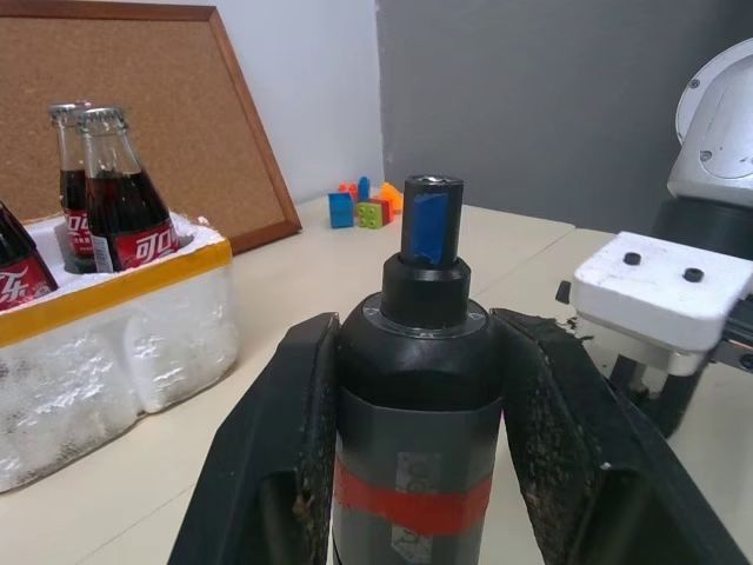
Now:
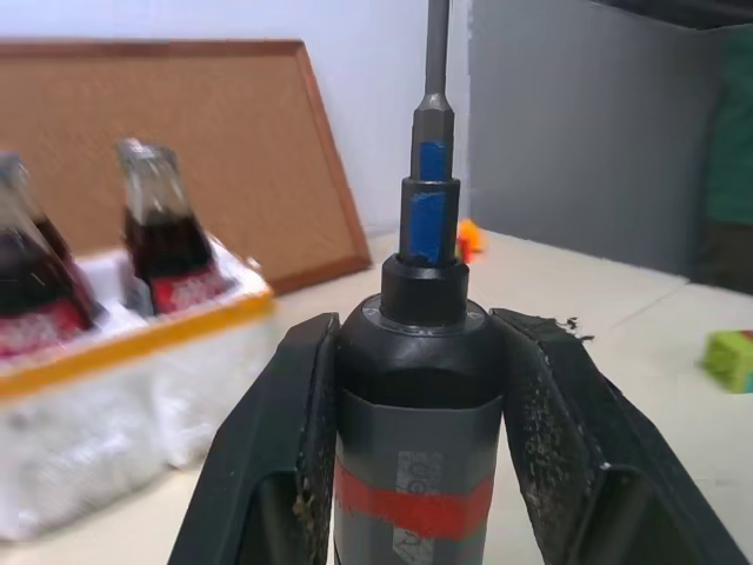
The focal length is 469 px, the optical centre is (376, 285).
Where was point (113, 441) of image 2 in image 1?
[92, 388]
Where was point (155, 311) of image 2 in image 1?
[117, 267]
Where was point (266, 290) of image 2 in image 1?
[225, 243]
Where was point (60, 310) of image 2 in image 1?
[25, 268]
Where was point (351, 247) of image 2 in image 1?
[280, 213]
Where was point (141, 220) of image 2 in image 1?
[95, 178]
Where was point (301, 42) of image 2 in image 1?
[214, 9]
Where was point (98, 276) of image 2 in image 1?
[39, 242]
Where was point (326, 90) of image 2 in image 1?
[242, 57]
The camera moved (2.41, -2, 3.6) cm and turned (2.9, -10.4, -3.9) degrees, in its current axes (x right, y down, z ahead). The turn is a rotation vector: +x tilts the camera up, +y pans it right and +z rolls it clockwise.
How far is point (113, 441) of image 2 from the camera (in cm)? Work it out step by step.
In image 1: (92, 388)
Lens distortion: small
Without the rotation = (92, 388) rotated by (-2.9, 10.4, 3.9) degrees = (189, 388)
Disparity in x = 189 - 113 = 76 px
Pixels from centre = 189 - 376 = -187 px
Depth = (focal length * move right - pixels from centre * move ahead) / disparity = (469 * 2.41 - (-187) * 3.6) / 76 = (1130.29 - (-673.2)) / 76 = 1803.49 / 76 = 23.7 cm
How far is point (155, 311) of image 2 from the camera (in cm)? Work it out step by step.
In image 1: (117, 267)
Lens distortion: small
Without the rotation = (117, 267) rotated by (-2.9, 10.4, 3.9) degrees = (220, 278)
Disparity in x = 220 - 155 = 65 px
Pixels from centre = 220 - 376 = -156 px
Depth = (focal length * move right - pixels from centre * move ahead) / disparity = (469 * 2.41 - (-156) * 3.6) / 65 = (1130.29 - (-561.6)) / 65 = 1691.89 / 65 = 26.0 cm
